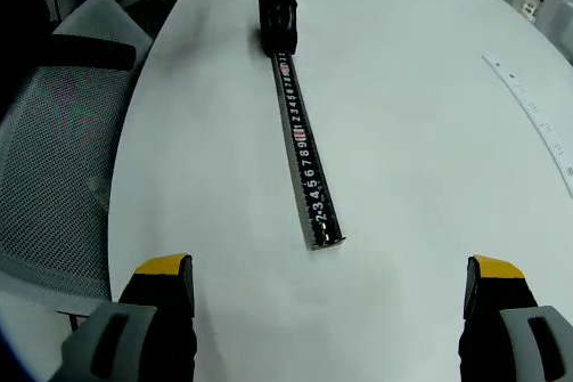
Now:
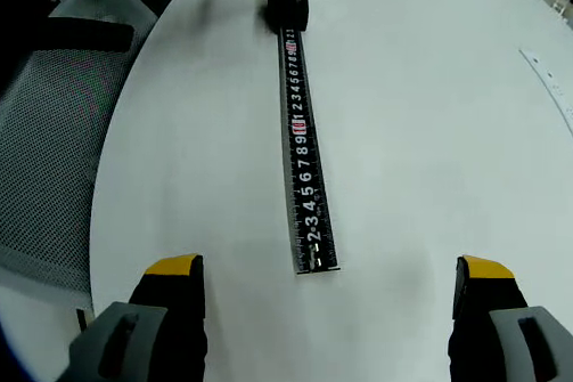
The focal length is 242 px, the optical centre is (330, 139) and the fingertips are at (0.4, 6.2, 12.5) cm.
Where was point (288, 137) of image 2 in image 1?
[293, 144]
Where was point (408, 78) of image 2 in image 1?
[386, 90]
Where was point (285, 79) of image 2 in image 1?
[283, 96]
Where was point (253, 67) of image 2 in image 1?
[250, 84]
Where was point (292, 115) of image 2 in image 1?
[293, 126]
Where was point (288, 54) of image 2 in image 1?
[283, 75]
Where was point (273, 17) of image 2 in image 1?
[267, 44]
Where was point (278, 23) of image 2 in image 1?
[271, 48]
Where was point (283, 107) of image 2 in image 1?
[284, 122]
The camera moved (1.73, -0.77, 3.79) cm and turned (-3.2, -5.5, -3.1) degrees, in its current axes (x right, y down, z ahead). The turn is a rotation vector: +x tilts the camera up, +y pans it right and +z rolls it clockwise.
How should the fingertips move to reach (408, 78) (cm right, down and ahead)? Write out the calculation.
In image 1: (386, 90)
Lens distortion: small
Without the rotation = (386, 90) rotated by (3.2, 5.5, 3.1) degrees = (415, 78)
Disparity in x = 415 - 408 = 7 px, too small to triangulate
Depth by eye ≈ 22.9 cm
Right of the camera ≈ 7.8 cm
Down from the camera ≈ -6.2 cm
From the fingertips = (right, down, depth) - fingertips = (7.8, -6.2, 22.9) - (0.4, 6.2, 12.5) = (7.4, -12.4, 10.4) cm
Between the fingers? no
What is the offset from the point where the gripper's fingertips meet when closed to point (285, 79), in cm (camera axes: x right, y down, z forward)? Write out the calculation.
In image 1: (283, 96)
Lens distortion: small
Without the rotation = (283, 96) rotated by (3.2, 5.5, 3.1) degrees = (309, 81)
Disparity in x = 309 - 285 = 24 px
Pixels from centre = 309 - 330 = -21 px
Depth = (focal length · move right - pixels from centre · move ahead) / disparity = (242 · 1.73 - (-21) · 3.79) / 24 = (418.66 - (-79.59)) / 24 = 498.25 / 24 = 20.8 cm
Right of the camera ≈ -4.1 cm
Down from the camera ≈ -5.4 cm
From the fingertips = (right, down, depth) - fingertips = (-4.1, -5.4, 20.8) - (0.4, 6.2, 12.5) = (-4.5, -11.6, 8.3) cm
Between the fingers? no
